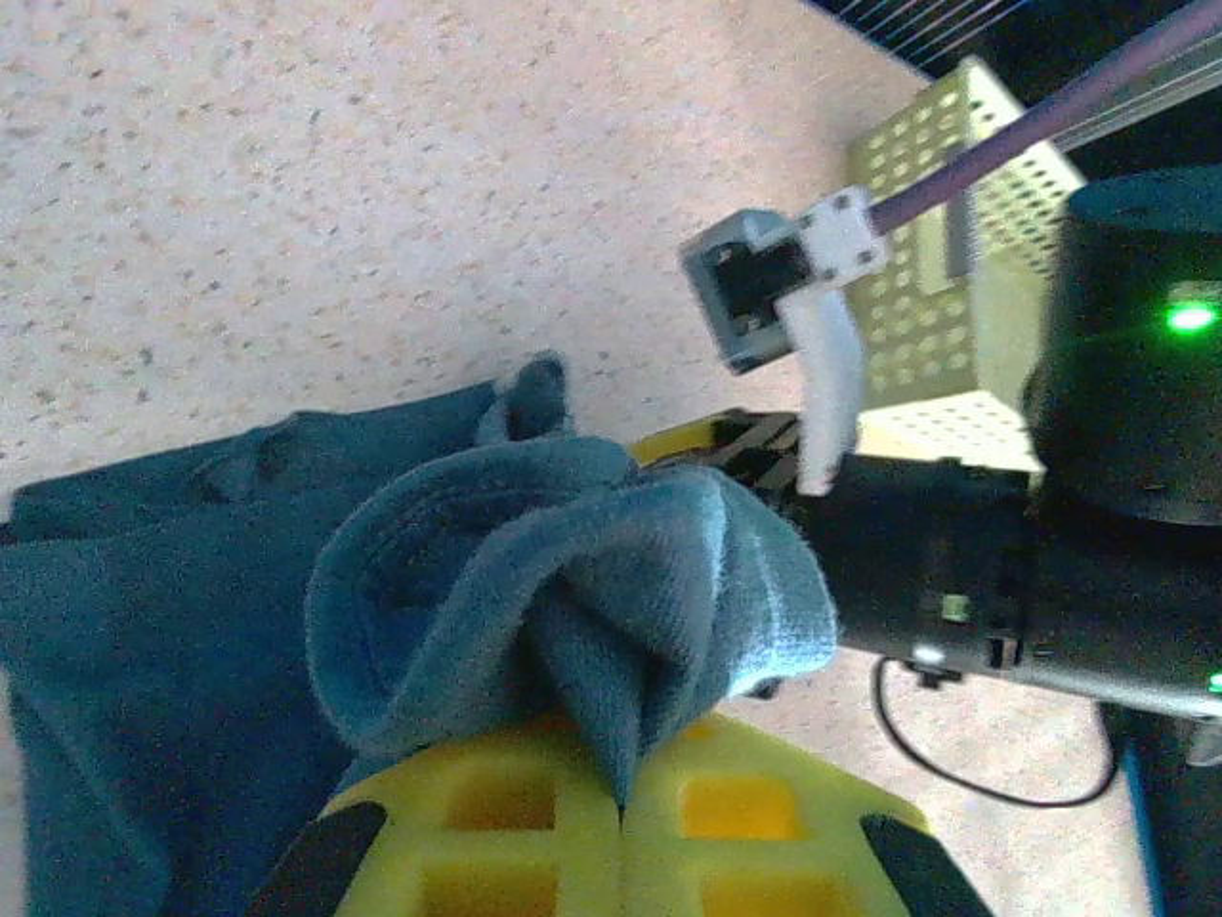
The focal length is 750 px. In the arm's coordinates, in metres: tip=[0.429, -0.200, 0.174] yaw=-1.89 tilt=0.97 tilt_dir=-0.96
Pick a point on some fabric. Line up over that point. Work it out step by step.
Fabric: at (249, 619)
Where the gripper would land: (265, 681)
Error right in the picture ≈ -0.006 m
Error up in the picture ≈ 0.017 m
Picture right, in the arm's axes = (cos(yaw), sin(yaw)) = (cos(-1.89), sin(-1.89)) = (-0.314, -0.949)
Picture up, in the arm's axes = (-sin(yaw), cos(yaw)) = (0.949, -0.314)
Move = error right × picture right + error up × picture up = -0.006 × (-0.314, -0.949) + 0.017 × (0.949, -0.314) = (0.018, 0.000) m
Goal = tip + move = (0.429, -0.200) + (0.018, 0.000) = (0.447, -0.200) m
Distance to move = √(0.018² + 0.000²) = 0.018 m
Lined up before moving (within 0.02 m)? 0.018 < 0.02, so yes
